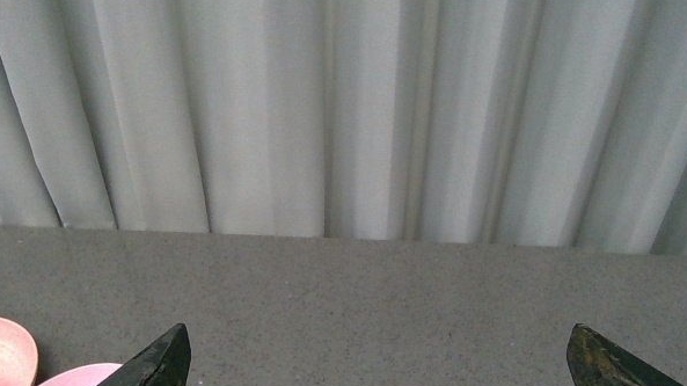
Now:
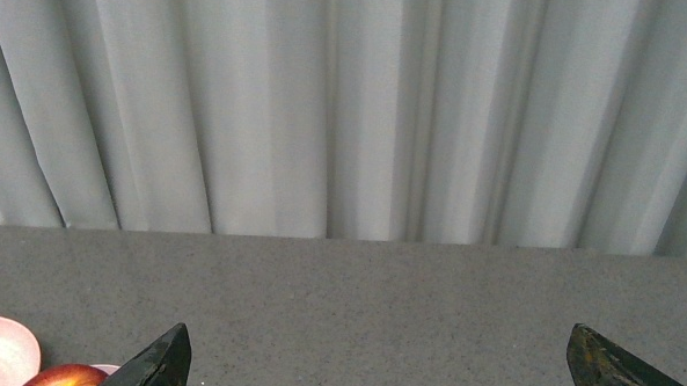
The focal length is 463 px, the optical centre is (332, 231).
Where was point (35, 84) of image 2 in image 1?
[32, 83]
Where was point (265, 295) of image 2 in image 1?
[263, 294]
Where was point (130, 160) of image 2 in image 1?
[127, 160]
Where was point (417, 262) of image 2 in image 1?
[415, 261]
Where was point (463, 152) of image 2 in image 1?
[461, 151]
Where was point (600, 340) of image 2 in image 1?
on the gripper
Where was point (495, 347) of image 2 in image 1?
[492, 345]
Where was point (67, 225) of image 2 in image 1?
[65, 225]
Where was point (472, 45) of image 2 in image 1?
[469, 44]
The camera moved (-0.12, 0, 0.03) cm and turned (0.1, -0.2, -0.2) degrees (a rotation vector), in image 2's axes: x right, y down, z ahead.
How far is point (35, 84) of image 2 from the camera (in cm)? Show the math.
In image 1: (32, 83)
Lens distortion: small
Corrected for the turn = (32, 83) rotated by (-0.1, 0.2, 0.2) degrees = (35, 83)
Parallax in y = 83 - 84 = -1 px, too small to triangulate
Depth ≈ 55.9 cm
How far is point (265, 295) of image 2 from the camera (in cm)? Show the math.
In image 1: (263, 294)
Lens distortion: small
Corrected for the turn = (263, 294) rotated by (-0.1, 0.2, 0.2) degrees = (264, 295)
Parallax in x = 264 - 265 = -1 px, too small to triangulate
Depth ≈ 56.7 cm
